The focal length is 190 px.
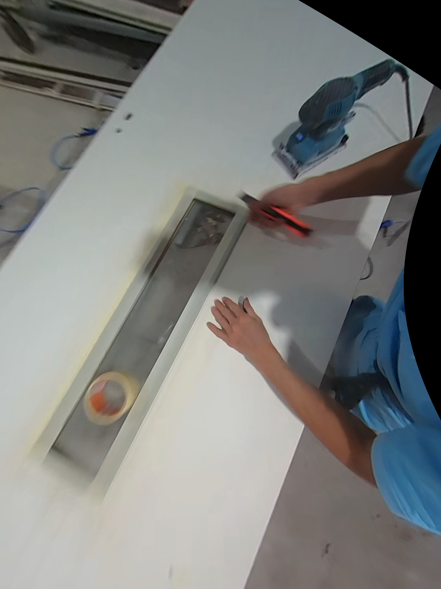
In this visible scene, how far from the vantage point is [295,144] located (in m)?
0.519

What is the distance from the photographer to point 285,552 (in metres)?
1.115

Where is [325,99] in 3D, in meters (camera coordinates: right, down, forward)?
(0.226, -0.418, 0.419)

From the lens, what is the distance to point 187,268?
4.633 ft

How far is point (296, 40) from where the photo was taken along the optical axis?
0.320 m

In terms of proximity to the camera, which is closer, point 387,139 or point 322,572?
point 387,139

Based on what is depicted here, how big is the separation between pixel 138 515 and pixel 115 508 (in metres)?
0.050

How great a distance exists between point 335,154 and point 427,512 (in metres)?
0.751

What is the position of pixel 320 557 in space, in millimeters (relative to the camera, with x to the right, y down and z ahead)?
(574, 1507, 1120)

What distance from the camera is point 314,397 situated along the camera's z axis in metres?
0.340

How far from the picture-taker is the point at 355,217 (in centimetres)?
56.4

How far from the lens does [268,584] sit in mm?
1099

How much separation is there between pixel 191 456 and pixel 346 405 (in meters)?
0.387

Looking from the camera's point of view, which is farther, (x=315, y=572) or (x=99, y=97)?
(x=99, y=97)

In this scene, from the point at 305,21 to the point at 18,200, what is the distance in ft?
7.037

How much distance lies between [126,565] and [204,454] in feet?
0.711

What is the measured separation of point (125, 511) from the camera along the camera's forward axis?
0.394m

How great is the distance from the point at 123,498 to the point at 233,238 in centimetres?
61.4

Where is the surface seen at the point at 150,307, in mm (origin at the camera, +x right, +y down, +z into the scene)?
(-460, 88, 1284)

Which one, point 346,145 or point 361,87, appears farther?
point 346,145

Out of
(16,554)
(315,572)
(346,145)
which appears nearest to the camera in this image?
(16,554)

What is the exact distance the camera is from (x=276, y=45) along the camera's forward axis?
28.9 cm

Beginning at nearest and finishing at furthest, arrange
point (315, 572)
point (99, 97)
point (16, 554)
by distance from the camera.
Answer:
point (16, 554), point (315, 572), point (99, 97)
